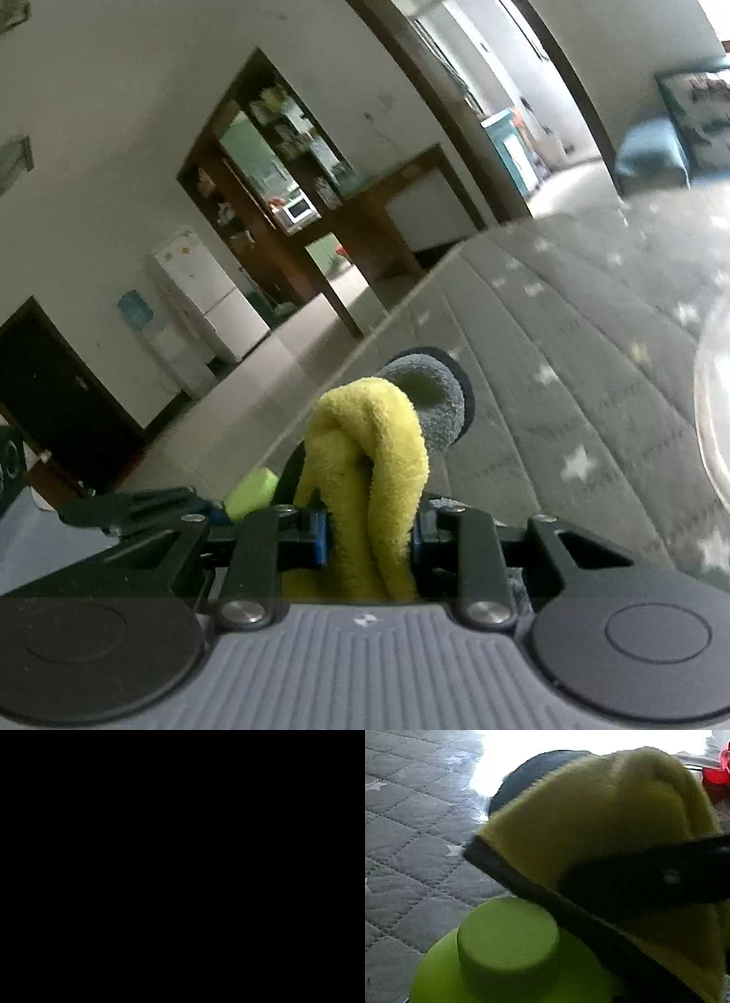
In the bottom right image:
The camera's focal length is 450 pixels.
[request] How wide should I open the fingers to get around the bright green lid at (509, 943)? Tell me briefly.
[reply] About 2.5 cm across.
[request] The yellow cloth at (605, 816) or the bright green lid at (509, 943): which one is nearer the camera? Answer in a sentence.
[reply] The bright green lid is nearer the lens.
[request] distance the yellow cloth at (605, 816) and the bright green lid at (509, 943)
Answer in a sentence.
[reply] They're about 5.7 cm apart.
